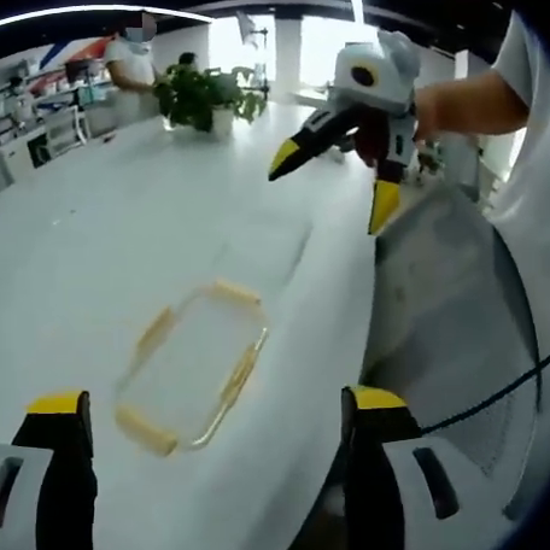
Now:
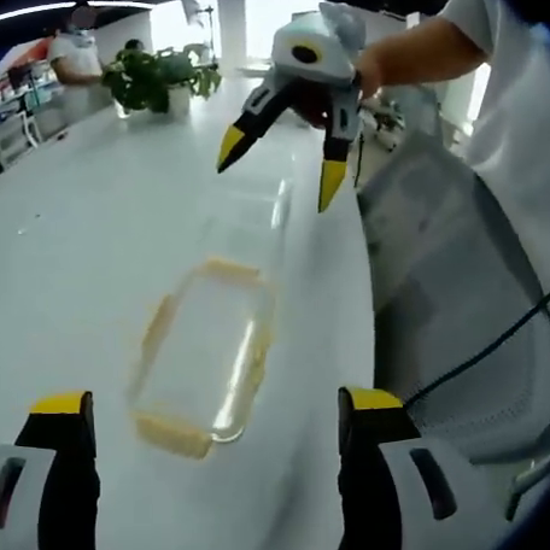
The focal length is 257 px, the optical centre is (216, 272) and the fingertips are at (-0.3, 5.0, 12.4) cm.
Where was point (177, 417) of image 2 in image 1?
[154, 417]
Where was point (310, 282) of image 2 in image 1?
[309, 319]
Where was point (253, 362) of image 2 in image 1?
[231, 381]
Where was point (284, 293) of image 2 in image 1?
[280, 325]
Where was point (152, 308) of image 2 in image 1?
[154, 314]
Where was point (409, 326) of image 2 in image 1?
[400, 379]
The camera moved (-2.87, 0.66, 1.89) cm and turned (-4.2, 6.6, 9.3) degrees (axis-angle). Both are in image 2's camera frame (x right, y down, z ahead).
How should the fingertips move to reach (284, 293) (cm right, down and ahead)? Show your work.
In image 1: (280, 325)
Lens distortion: small
Without the rotation = (280, 325) rotated by (4.2, -6.6, -9.3) degrees = (255, 296)
Shift in x = 255 − 284 = -29 px
Pixels from centre = 255 − 216 = 39 px
Depth = (focal length × move right − pixels from centre × move ahead) ÷ shift = (257 × (-2.87) − 39 × 1.89) ÷ (-29) = (-737.59 − 73.71) ÷ (-29) = -811.3 ÷ (-29) = 28.0 cm
Right of the camera ≈ 7.6 cm
Down from the camera ≈ 2.3 cm
From the fingertips = (right, down, depth) − fingertips = (7.6, 2.3, 28.0) − (-0.3, 5.0, 12.4) = (7.9, -2.7, 15.6) cm
Is that point where the fingertips would close? no
